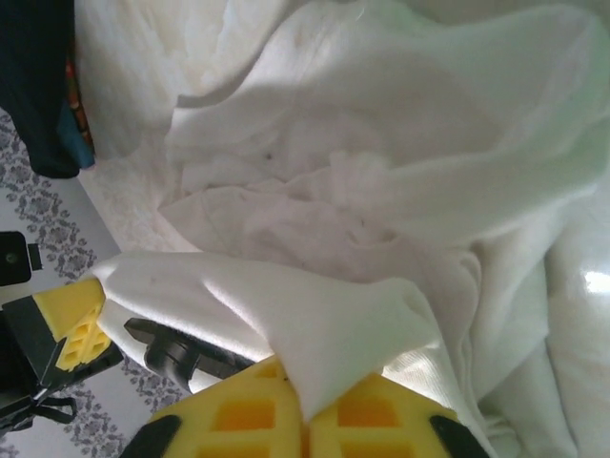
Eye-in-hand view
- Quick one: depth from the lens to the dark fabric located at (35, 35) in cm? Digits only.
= 30.2
